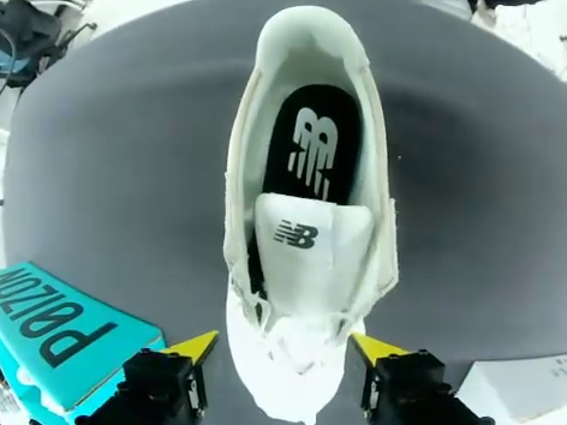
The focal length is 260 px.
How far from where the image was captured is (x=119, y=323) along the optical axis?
227mm

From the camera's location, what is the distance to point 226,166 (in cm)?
21.5

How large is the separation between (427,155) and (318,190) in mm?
105

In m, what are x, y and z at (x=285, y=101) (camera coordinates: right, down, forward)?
(0.001, -0.070, 0.148)

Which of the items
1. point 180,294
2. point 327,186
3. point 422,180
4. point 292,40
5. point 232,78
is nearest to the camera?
point 292,40

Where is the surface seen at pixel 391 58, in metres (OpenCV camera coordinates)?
(0.095, -0.142, 0.183)

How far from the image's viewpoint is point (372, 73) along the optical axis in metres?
0.188

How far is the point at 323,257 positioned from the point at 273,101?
9.3cm

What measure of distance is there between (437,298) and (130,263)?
0.316 m

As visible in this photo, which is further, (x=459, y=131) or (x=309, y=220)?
(x=459, y=131)

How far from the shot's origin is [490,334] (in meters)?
0.175

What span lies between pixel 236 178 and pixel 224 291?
0.137 m

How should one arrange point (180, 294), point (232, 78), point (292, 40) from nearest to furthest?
point (292, 40) < point (232, 78) < point (180, 294)

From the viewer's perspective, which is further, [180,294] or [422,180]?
[180,294]

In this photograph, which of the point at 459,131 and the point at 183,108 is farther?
the point at 183,108

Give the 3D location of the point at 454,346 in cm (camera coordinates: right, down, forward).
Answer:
(17.1, 12.8, 18.3)

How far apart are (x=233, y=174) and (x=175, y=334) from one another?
0.693ft

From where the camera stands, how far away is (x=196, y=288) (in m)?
0.228

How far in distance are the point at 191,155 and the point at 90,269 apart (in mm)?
214

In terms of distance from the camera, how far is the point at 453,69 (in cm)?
17.2

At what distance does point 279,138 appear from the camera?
0.155 m

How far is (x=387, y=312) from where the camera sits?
19.6 cm

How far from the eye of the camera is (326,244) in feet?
0.380
